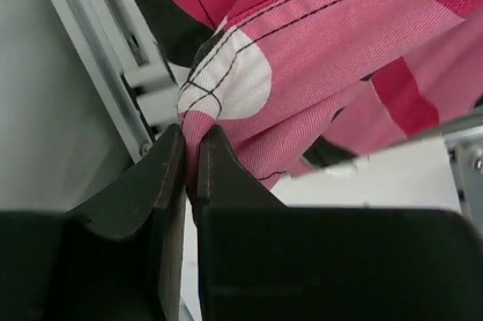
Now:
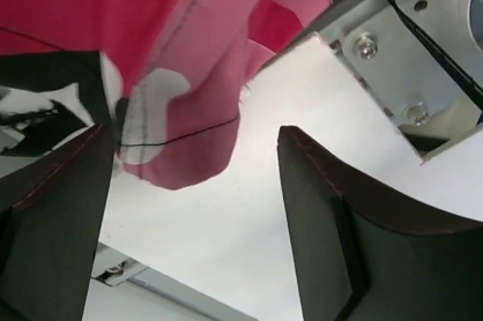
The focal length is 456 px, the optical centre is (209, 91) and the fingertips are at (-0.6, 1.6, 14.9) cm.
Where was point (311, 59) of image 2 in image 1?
[429, 155]
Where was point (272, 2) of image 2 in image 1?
[420, 96]
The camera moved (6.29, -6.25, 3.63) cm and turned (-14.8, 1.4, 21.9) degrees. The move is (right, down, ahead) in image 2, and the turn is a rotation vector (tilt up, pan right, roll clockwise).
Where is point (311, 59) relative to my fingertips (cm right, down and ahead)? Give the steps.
In image 1: (429, 155)
Lens distortion: small
Corrected for the turn = (429, 155) rotated by (14.8, -1.4, -21.9) degrees = (406, -46)
Shift in y = -46 - 59 = -105 px
Pixels from centre = -46 - 91 = -137 px
Depth = (focal length · move down - pixels from centre · move ahead) / shift = (456 · (-6.25) - (-137) · 3.63) / (-105) = (-2850 - (-497.31)) / (-105) = -2352.69 / (-105) = 22.4 cm
Right of the camera = (x - centre x) · depth / focal length = (311 - 209) · 22.4 / 456 = 5.0 cm
Down from the camera = (y - centre y) · depth / focal length = (59 - 91) · 22.4 / 456 = -1.6 cm
From the fingertips = (right, down, depth) - fingertips = (5.0, -1.6, 22.4) - (-0.6, 1.6, 14.9) = (5.6, -3.2, 7.5) cm
Would the fingertips close on that exact spot? no
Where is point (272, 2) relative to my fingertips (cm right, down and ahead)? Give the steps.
In image 1: (420, 96)
Lens distortion: small
Corrected for the turn = (420, 96) rotated by (14.8, -1.4, -21.9) degrees = (381, -103)
Shift in x = 381 - 272 = 109 px
Pixels from centre = 381 - 209 = 172 px
Depth = (focal length · move right - pixels from centre · move ahead) / shift = (456 · 6.29 - 172 · 3.63) / 109 = (2868.24 - 624.36) / 109 = 2243.88 / 109 = 20.6 cm
Right of the camera = (x - centre x) · depth / focal length = (272 - 209) · 20.6 / 456 = 2.8 cm
Down from the camera = (y - centre y) · depth / focal length = (2 - 91) · 20.6 / 456 = -4.0 cm
From the fingertips = (right, down, depth) - fingertips = (2.8, -4.0, 20.6) - (-0.6, 1.6, 14.9) = (3.4, -5.6, 5.7) cm
Would the fingertips close on that exact spot? no
